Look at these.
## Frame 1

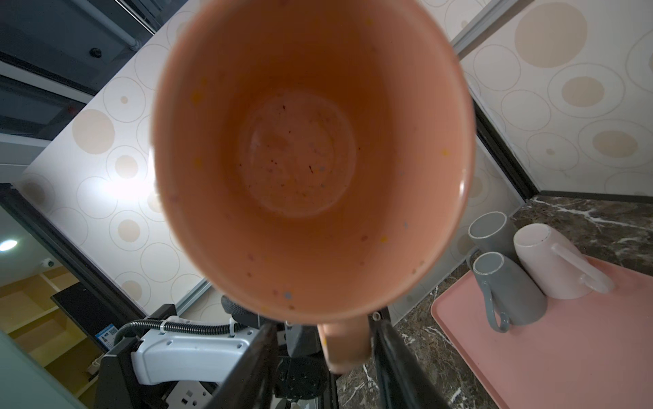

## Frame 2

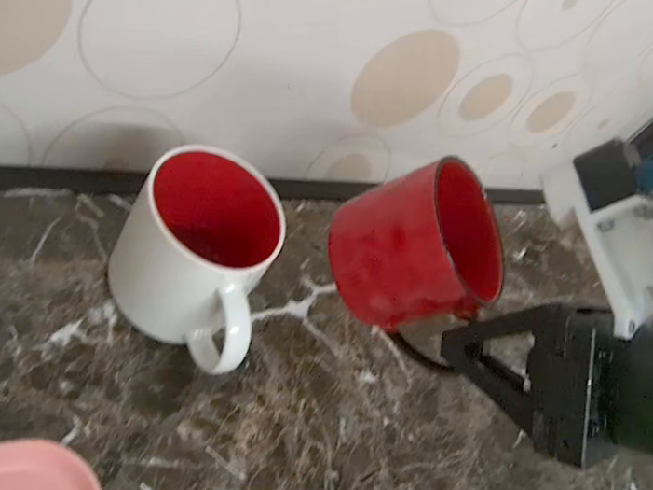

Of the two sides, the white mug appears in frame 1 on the right.
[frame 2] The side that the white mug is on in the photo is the left.
